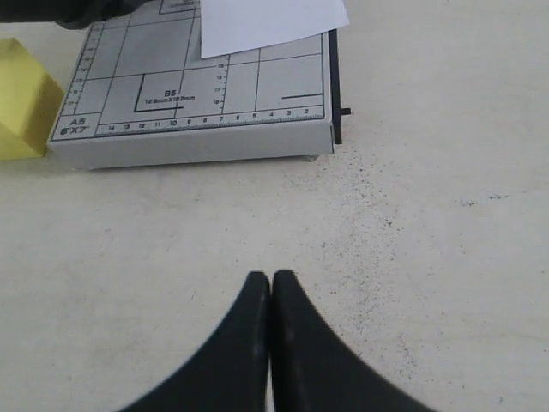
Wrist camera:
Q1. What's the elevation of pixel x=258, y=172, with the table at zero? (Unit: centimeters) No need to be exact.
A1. About 0 cm.

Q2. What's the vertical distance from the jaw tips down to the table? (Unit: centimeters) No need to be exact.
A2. About 11 cm.

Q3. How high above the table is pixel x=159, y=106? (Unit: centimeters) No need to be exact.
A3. About 4 cm.

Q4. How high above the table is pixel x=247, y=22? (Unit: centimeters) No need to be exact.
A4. About 4 cm.

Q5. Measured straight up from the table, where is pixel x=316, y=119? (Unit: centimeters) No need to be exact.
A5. About 4 cm.

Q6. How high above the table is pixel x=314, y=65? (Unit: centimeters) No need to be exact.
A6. About 4 cm.

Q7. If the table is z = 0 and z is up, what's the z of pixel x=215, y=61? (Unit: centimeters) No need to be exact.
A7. About 4 cm.

